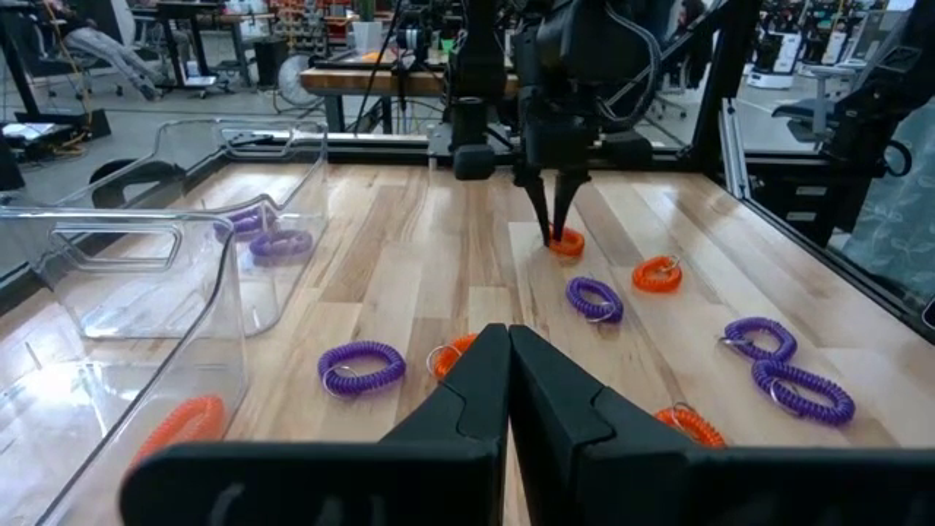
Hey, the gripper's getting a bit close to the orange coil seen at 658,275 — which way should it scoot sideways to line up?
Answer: right
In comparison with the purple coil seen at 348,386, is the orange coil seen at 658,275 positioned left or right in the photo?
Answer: right
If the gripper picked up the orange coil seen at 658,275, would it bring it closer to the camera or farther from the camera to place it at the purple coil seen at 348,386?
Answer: closer
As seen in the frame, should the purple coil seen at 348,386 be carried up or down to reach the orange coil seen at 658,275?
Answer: up
